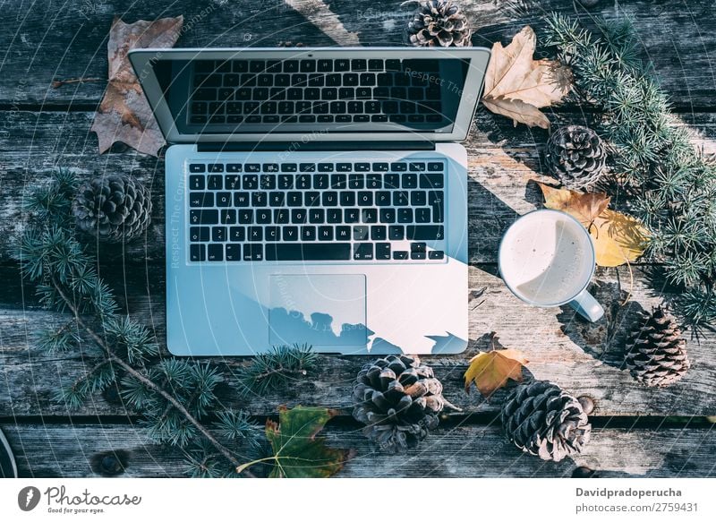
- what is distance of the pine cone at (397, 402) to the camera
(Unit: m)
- 0.862m
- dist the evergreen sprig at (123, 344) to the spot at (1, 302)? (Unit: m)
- 0.146m
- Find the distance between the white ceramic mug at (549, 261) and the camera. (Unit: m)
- 0.913m
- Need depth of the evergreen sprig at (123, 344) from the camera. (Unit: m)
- 0.918m
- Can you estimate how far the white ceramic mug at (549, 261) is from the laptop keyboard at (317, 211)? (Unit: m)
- 0.251m
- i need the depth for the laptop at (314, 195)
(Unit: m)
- 0.903m
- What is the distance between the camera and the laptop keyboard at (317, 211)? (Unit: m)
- 0.901m
